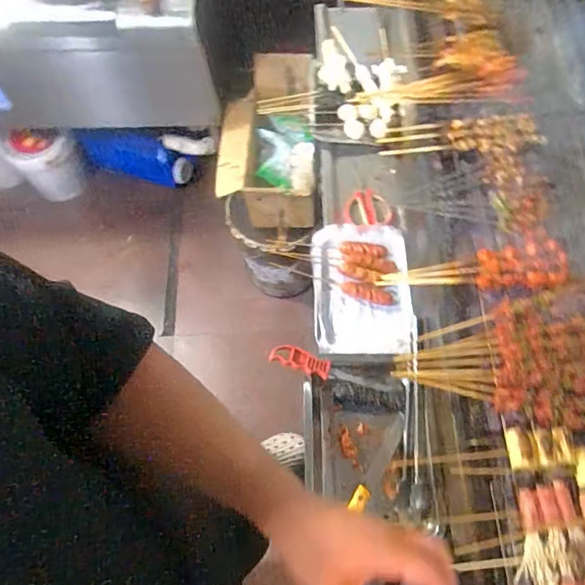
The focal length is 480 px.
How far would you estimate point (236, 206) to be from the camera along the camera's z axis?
59.29 inches

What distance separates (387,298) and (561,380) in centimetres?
38.1

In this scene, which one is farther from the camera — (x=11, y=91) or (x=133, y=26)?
(x=11, y=91)

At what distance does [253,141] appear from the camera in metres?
1.550

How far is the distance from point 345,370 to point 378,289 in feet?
0.619

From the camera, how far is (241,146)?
156.2cm

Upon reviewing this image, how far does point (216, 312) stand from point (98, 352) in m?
1.482

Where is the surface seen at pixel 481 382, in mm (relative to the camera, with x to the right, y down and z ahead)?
(249, 119, 603)

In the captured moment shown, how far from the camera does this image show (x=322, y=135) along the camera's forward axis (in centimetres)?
113.1

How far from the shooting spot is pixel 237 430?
42.7 cm

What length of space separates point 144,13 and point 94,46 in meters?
0.153

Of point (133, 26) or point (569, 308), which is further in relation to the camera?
point (133, 26)

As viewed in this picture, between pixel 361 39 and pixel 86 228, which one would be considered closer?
pixel 361 39

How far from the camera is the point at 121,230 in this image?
212.1 cm

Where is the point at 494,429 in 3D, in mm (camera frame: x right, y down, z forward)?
(286, 195, 640)

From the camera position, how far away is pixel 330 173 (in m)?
1.148

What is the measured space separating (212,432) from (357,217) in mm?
692

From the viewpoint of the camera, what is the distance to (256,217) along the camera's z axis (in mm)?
1506

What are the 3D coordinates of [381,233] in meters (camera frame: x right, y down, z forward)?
(0.181, -0.110, 0.965)

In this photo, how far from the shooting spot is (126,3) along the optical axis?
1.301m

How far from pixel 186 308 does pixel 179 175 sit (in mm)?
521

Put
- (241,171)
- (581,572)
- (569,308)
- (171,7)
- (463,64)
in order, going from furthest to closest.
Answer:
(241,171), (171,7), (463,64), (569,308), (581,572)

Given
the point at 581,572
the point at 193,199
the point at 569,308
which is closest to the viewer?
the point at 581,572
